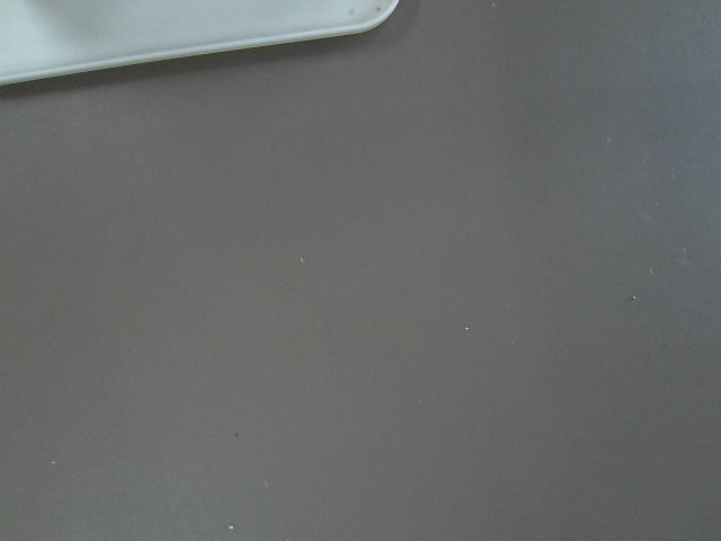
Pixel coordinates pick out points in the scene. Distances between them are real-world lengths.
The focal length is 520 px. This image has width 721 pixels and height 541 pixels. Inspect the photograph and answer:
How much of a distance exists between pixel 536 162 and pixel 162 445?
303mm

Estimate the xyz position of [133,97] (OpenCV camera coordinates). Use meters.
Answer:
(-0.147, -0.114, 0.339)

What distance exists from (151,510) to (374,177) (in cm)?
26.2

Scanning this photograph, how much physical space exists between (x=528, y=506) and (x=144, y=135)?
34.5cm

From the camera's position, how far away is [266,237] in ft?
1.110

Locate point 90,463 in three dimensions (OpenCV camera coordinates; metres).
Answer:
(-0.178, 0.125, 0.344)

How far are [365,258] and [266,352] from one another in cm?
8.8

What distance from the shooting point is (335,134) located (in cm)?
33.6

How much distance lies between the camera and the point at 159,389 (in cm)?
34.2

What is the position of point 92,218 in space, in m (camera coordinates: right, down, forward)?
(-0.175, -0.036, 0.341)

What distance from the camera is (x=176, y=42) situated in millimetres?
333

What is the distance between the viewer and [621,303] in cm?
33.4

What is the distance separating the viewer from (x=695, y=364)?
333mm

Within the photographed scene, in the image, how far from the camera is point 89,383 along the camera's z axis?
1.125ft

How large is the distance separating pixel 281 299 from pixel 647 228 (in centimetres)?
23.8

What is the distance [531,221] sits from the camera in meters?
0.334

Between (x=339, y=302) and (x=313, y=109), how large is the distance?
0.410 feet

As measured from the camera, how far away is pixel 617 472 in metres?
0.335
